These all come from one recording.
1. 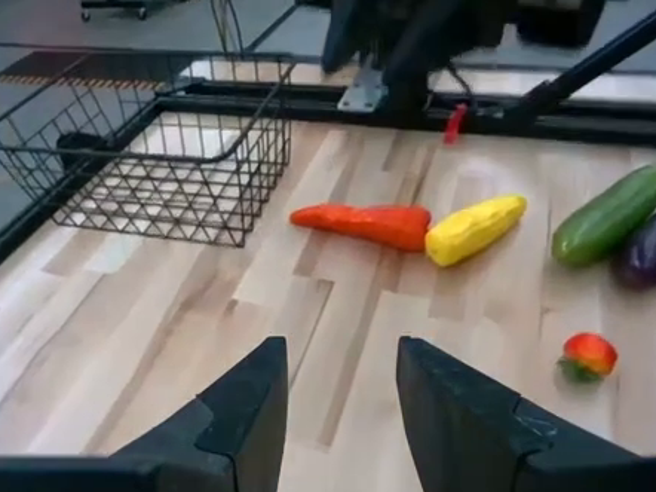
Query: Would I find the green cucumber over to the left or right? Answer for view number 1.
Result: Right
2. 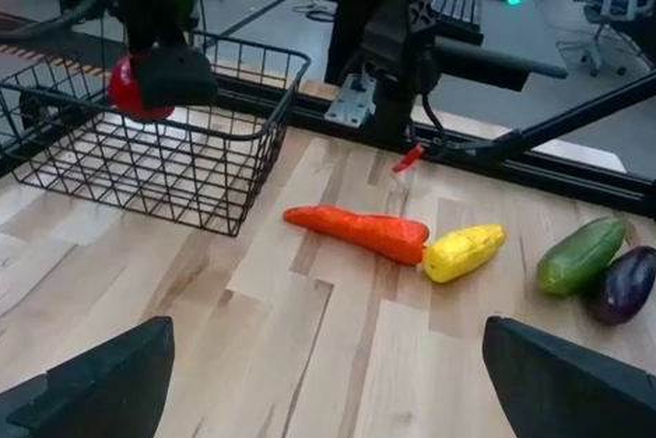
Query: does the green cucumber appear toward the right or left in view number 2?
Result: Right
